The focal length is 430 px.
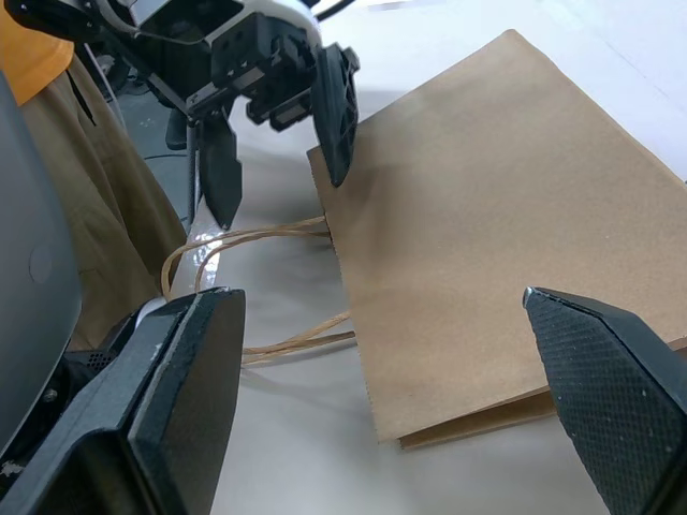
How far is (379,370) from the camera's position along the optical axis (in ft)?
0.522

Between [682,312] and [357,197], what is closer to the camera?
[682,312]

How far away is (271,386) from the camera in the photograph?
20.2cm

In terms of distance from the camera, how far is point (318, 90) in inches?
8.00

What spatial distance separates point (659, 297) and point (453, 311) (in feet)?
0.207

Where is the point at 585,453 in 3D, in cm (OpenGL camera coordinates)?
(4.7, -3.7, -7.9)

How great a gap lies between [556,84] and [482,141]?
0.043 metres

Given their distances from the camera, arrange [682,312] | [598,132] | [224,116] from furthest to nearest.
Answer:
1. [224,116]
2. [598,132]
3. [682,312]

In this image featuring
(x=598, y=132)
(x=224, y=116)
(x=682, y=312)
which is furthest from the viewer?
(x=224, y=116)

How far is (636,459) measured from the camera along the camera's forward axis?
2.57 inches

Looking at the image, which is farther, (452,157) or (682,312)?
(452,157)

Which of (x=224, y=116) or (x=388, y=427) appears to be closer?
(x=388, y=427)

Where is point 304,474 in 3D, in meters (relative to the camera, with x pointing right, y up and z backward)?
(-0.014, -0.088, -0.170)

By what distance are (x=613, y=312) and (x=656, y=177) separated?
0.103 metres

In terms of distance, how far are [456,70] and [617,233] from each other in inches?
5.53

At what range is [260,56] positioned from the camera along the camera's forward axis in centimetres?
19.9

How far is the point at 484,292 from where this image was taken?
6.10 inches

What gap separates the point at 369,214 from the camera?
211 millimetres

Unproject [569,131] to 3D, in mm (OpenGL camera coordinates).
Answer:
(98, 53, -176)

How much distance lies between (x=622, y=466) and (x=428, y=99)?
210 millimetres

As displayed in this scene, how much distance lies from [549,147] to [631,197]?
42mm

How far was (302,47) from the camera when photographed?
0.217m

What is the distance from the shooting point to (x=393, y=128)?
23.8 centimetres
